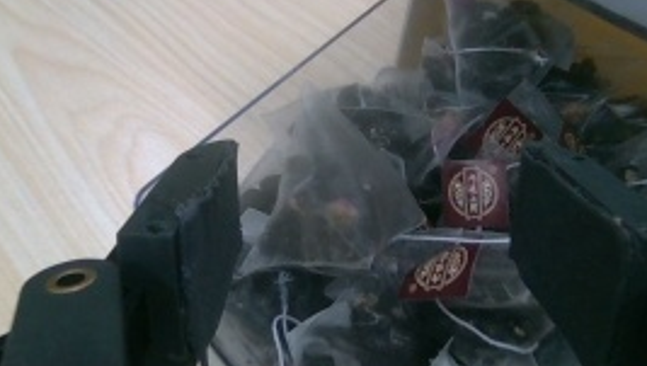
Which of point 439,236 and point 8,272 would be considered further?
point 8,272

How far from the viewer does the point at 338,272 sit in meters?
0.15

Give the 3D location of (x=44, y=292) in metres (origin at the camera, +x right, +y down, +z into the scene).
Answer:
(-0.033, 0.013, 0.063)

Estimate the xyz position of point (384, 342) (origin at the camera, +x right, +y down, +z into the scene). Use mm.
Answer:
(16, 41, 139)

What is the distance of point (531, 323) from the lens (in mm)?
141

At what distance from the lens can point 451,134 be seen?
0.528ft

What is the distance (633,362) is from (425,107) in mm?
108

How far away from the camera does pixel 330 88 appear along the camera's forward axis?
0.17m

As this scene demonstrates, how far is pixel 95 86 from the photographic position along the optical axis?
0.812ft

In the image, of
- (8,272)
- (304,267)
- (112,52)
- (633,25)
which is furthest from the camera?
(112,52)

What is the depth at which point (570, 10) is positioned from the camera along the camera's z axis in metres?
0.17

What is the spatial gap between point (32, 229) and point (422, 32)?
0.16 meters

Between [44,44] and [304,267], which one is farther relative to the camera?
[44,44]

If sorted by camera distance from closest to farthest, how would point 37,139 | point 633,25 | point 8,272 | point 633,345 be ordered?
point 633,345
point 633,25
point 8,272
point 37,139

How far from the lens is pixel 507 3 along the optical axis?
0.570 feet

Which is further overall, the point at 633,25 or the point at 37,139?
the point at 37,139

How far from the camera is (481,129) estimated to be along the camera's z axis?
0.16 m

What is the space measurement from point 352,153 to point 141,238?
100 mm

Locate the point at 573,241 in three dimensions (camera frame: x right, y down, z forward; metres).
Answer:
(0.038, 0.009, 0.081)

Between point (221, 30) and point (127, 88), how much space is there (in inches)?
2.40

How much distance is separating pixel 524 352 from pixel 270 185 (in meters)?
0.09

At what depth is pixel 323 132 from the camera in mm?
165

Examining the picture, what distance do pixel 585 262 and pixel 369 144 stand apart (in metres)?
0.09
